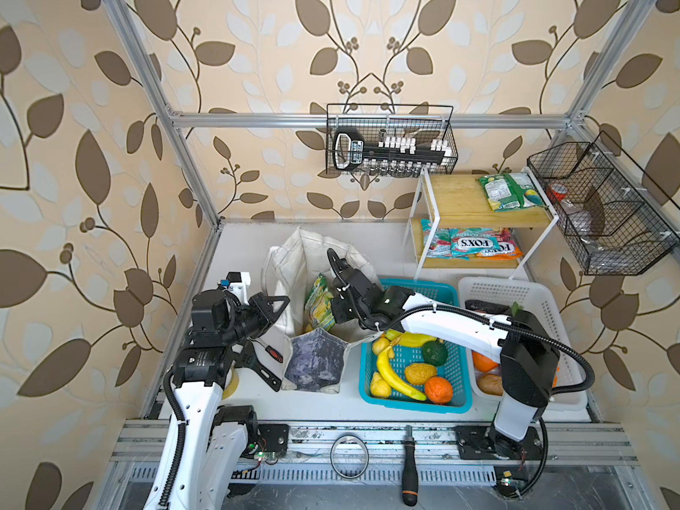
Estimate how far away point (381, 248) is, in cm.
114.3
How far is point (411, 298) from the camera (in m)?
0.592
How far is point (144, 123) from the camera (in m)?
0.857
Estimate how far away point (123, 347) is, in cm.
77.6
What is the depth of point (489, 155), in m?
1.042
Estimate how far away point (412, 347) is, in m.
0.896
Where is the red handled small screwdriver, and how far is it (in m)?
(270, 350), 0.890 m
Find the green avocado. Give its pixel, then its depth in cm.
(434, 352), 83.1 cm
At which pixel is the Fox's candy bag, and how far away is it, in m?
(469, 243), 0.882 m
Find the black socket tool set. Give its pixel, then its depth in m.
(394, 156), 0.851 m
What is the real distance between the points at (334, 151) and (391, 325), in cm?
50.7
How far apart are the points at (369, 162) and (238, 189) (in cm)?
53.8
